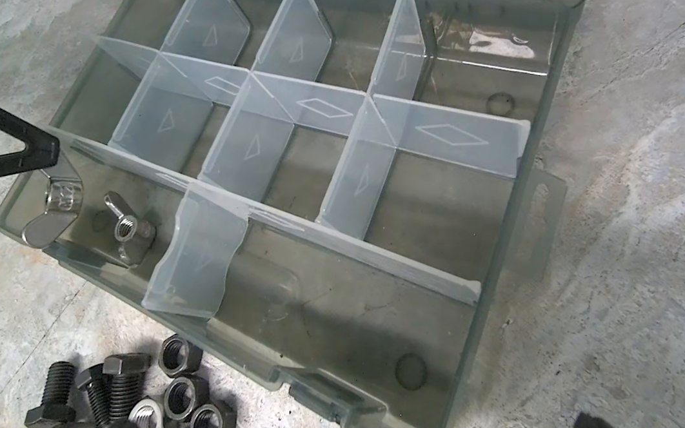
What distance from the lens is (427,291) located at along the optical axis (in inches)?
8.65

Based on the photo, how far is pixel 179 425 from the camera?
247mm

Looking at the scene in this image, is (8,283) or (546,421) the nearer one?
(546,421)

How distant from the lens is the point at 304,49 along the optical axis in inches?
10.56

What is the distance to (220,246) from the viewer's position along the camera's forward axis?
248mm

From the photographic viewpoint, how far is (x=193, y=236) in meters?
0.227

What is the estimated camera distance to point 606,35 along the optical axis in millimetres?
232

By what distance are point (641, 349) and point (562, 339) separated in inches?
1.20

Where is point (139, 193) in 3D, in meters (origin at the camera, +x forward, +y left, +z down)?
(0.311, 0.142, -0.014)

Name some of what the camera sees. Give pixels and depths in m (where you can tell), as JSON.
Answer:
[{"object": "nuts", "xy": [186, 396], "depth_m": 0.250}, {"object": "containers", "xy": [305, 175], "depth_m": 0.268}, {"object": "screws", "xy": [55, 402], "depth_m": 0.265}, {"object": "organizer case", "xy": [449, 392]}]

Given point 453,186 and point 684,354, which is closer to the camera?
point 684,354

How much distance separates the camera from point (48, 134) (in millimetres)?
236

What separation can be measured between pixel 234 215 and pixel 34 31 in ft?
1.164

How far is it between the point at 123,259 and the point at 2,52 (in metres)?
0.315

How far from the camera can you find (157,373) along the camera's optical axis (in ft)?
0.865

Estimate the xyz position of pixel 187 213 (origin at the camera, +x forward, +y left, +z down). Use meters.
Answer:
(0.220, 0.077, -0.001)

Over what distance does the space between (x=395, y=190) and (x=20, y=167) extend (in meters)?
0.197

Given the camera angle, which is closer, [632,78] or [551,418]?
[551,418]
